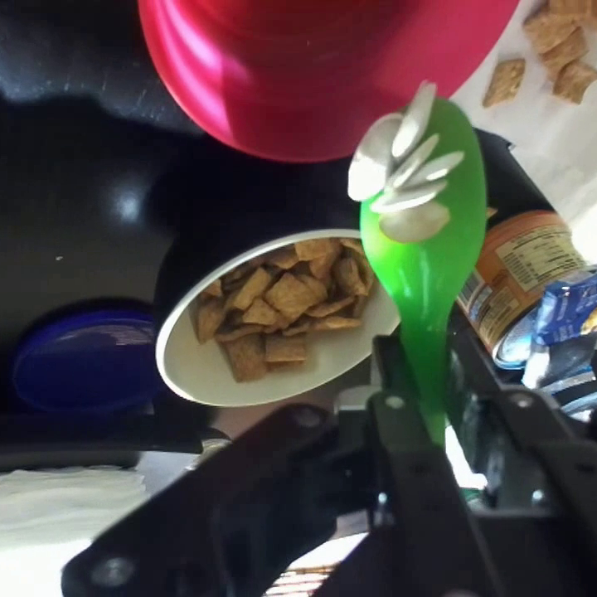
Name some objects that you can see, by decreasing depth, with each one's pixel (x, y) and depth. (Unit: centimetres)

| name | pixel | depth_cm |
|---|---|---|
| orange food can | [521, 254] | 35.6 |
| blue plastic lid | [100, 361] | 33.6 |
| brown cereal square | [279, 348] | 30.1 |
| brown cereal square | [245, 355] | 30.0 |
| white bowl | [202, 374] | 29.1 |
| brown cereal square | [210, 314] | 28.7 |
| brown cereal square | [290, 296] | 28.1 |
| brown cereal square | [259, 279] | 27.6 |
| brown cereal square | [507, 76] | 27.5 |
| brown cereal square | [575, 46] | 27.3 |
| brown cereal square | [545, 30] | 26.1 |
| red bowl | [283, 80] | 22.9 |

